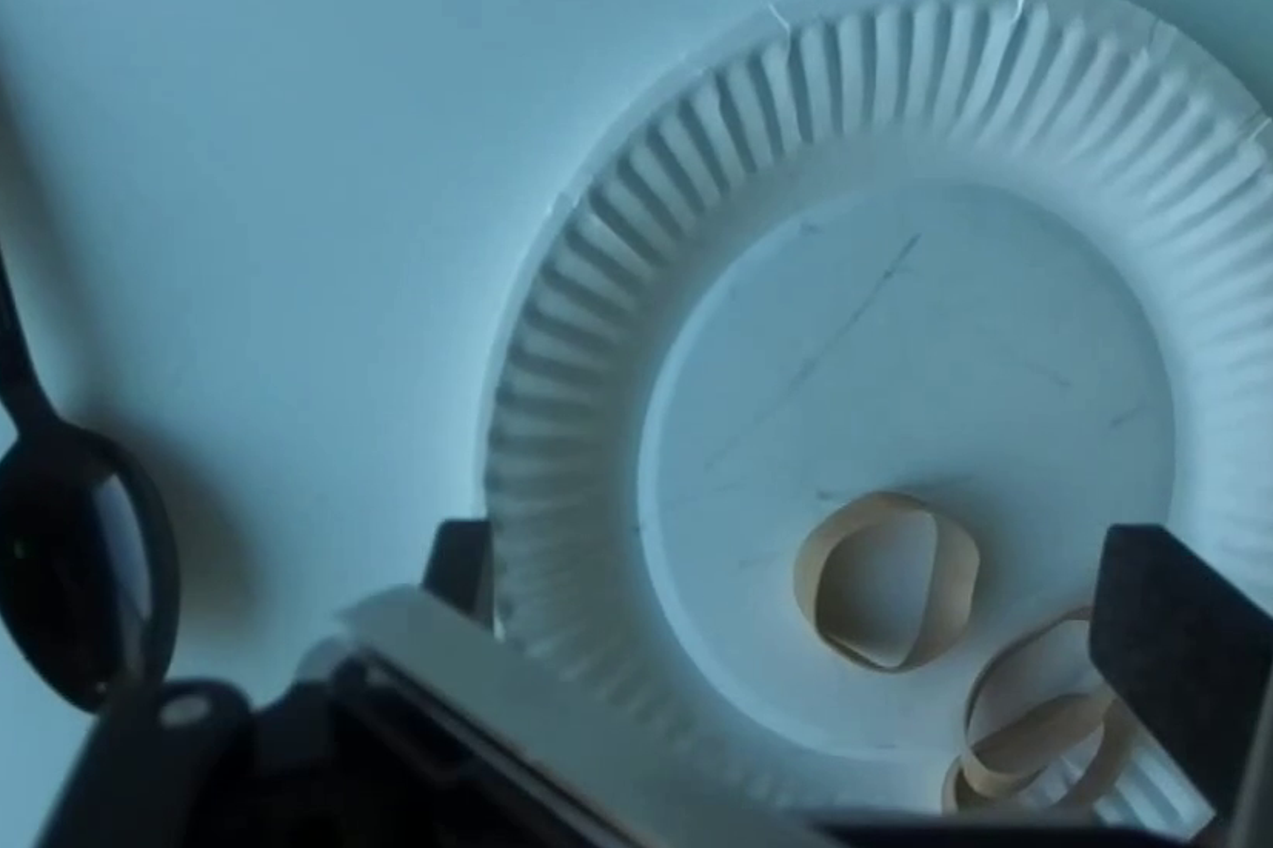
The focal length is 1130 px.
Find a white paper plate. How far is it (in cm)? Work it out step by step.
Location: (932, 270)
Opposite edges: (705, 51), (1028, 622)
Size in pixels = √((1028 − 705)² + (622 − 51)²) = 656 px
Actual size ≈ 16.0 cm
Distance from the camera = focal length × actual size / size in pixels = 1130 × 16.0 / 656 = 27.6 cm
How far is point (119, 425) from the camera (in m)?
0.231
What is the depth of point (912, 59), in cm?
26.0
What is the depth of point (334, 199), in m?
0.236
